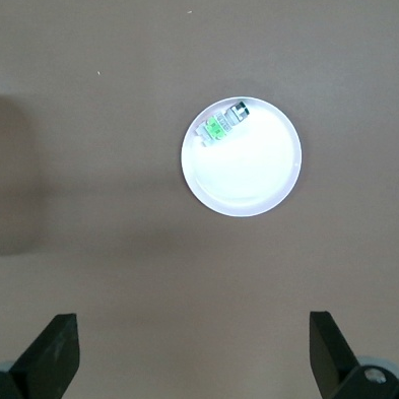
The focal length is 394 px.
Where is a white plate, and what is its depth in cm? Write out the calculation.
Position in the image: (248, 182)
Edge pixels: (198, 199), (284, 114)
Size in pixels = sqrt((284 - 198)^2 + (199 - 114)^2) = 121 px
True size: about 18.7 cm
Depth = focal length * true size / size in pixels = 394 * 18.7 / 121 = 60.9 cm
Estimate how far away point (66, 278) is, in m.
0.648
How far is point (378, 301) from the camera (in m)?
0.651
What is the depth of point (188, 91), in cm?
61.0
